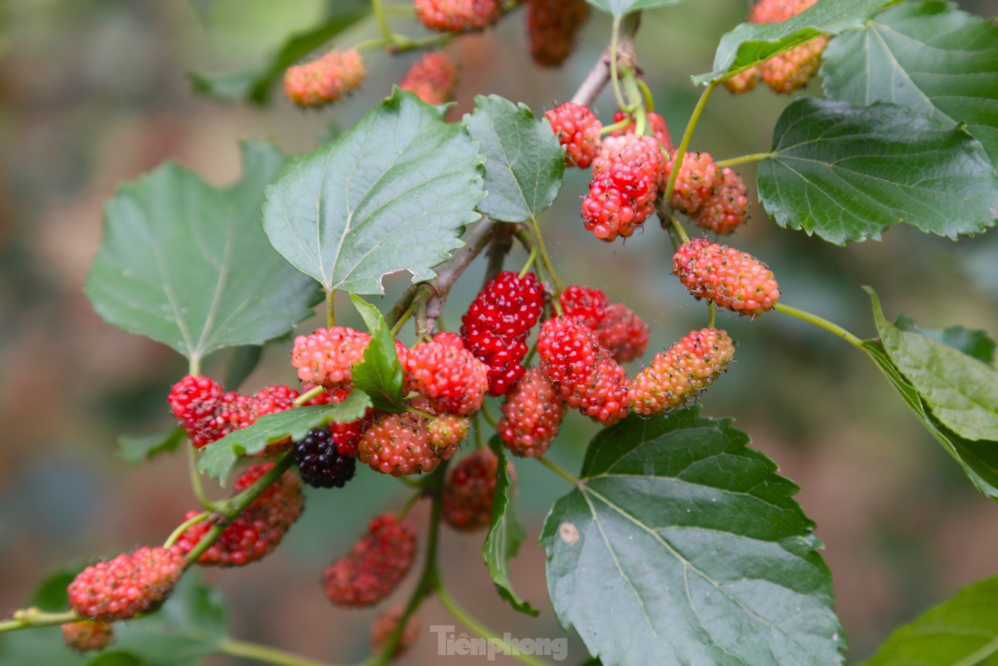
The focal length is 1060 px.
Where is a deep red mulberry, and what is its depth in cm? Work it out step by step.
Position in the image: (622, 186)
Edges: (602, 240), (642, 136)
Apparent span = √((642 − 602)² + (240 − 136)²) = 111 px
Physical span ≈ 2.3 cm
Depth = focal length × physical span ÷ apparent span = 1060 × 2.3 ÷ 111 = 22.0 cm
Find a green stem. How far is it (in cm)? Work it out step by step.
Position in the image: (687, 138)
Edges: (666, 202), (711, 81)
Apparent span = √((711 − 666)² + (202 − 81)²) = 129 px
Physical span ≈ 2.5 cm
Depth = focal length × physical span ÷ apparent span = 1060 × 2.5 ÷ 129 = 20.5 cm
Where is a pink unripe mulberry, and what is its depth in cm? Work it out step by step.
Position in the image: (726, 277)
Edges: (674, 255), (775, 299)
Apparent span = √((775 − 674)² + (299 − 255)²) = 110 px
Physical span ≈ 2.2 cm
Depth = focal length × physical span ÷ apparent span = 1060 × 2.2 ÷ 110 = 21.2 cm
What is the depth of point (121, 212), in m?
0.31
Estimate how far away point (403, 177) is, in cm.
22.8
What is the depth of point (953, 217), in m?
0.22
